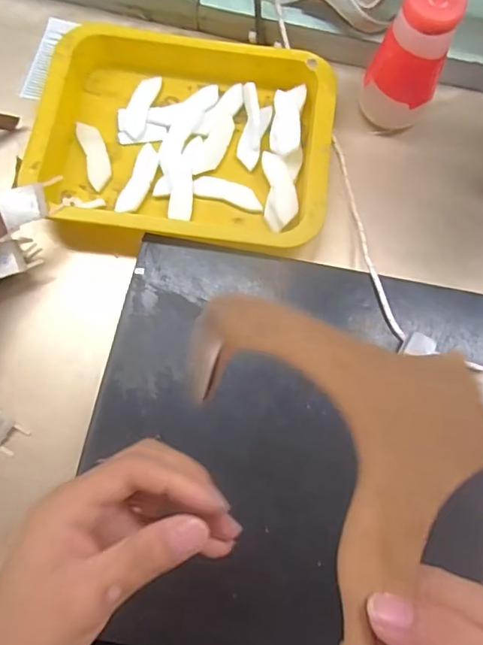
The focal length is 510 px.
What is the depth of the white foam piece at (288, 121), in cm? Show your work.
Opposite edges: (294, 87), (286, 157)
True size ≈ 6.4 cm
Size in the image = √((294 - 286)² + (157 - 87)²) = 70 px
Depth = focal length × true size / size in the image = 510 × 6.4 / 70 = 46.6 cm
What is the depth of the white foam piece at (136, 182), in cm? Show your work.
Opposite edges: (151, 144), (119, 212)
True size ≈ 6.9 cm
Size in the image = √((151 - 119)² + (212 - 144)²) = 75 px
Depth = focal length × true size / size in the image = 510 × 6.9 / 75 = 46.9 cm
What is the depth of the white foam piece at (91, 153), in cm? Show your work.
Opposite edges: (80, 122), (99, 193)
True size ≈ 6.7 cm
Size in the image = √((99 - 80)² + (193 - 122)²) = 73 px
Depth = focal length × true size / size in the image = 510 × 6.7 / 73 = 46.8 cm
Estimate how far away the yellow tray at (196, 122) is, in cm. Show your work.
Opposite edges: (29, 136), (332, 136)
True size ≈ 27.5 cm
Size in the image = 332 - 29 = 303 px
Depth = focal length × true size / size in the image = 510 × 27.5 / 303 = 46.3 cm
